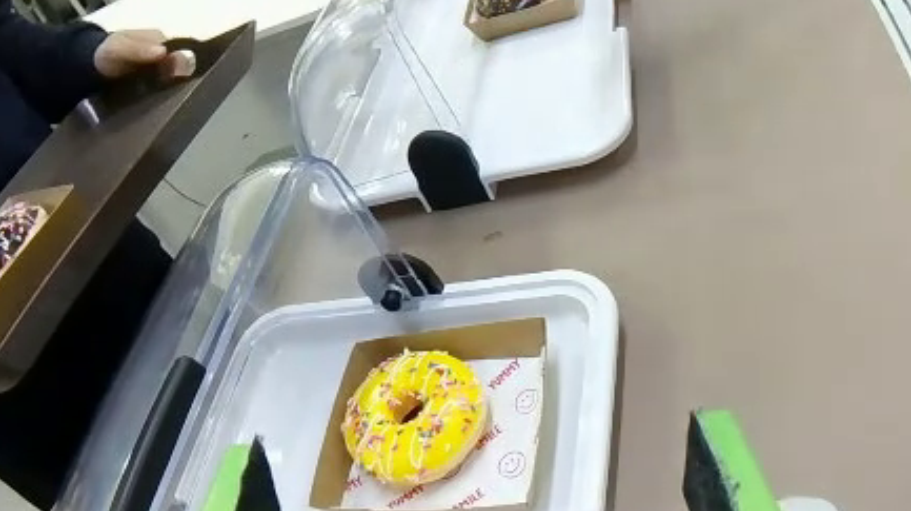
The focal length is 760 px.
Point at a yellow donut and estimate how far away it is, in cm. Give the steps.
Pixel: (415, 419)
Endpoints: (377, 475), (455, 358)
Size in the image = sqrt((455 - 377)**2 + (475 - 358)**2) = 141 px
Physical size ~ 9.0 cm
Depth = focal length * physical size / size in the image = 760 * 9.0 / 141 = 48.5 cm
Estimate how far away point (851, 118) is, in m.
0.54
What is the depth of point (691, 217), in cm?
53.6
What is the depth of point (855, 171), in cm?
50.2
